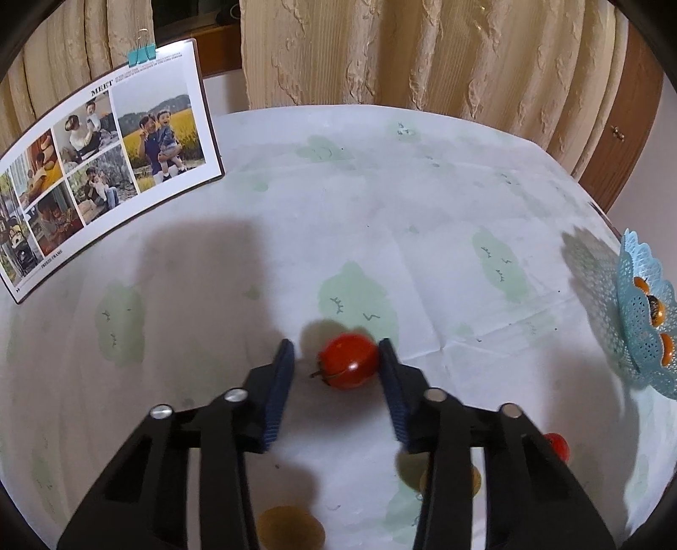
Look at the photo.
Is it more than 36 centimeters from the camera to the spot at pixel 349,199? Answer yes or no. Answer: no
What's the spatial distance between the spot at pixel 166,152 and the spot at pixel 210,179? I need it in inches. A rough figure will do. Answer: 2 inches
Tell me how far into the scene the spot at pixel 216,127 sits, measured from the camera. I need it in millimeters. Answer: 237 millimeters
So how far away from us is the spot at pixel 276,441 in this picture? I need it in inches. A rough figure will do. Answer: 4 inches
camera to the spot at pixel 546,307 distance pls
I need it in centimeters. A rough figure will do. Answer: 15 centimeters
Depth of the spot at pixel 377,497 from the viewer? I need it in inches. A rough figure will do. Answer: 3 inches
